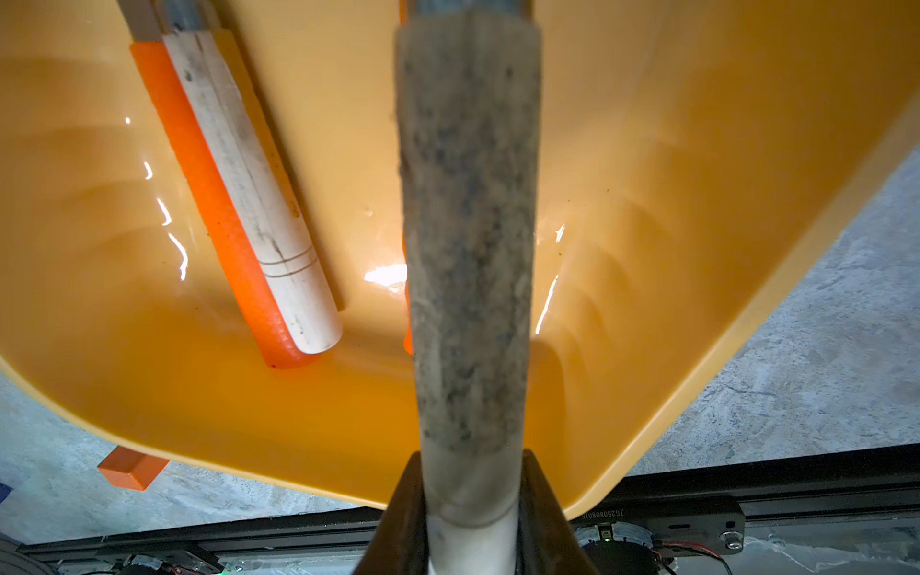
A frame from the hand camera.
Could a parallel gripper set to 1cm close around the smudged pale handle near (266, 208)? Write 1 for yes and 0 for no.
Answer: 0
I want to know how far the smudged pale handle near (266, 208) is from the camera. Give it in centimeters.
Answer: 13.2cm
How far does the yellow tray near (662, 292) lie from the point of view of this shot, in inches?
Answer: 4.2in
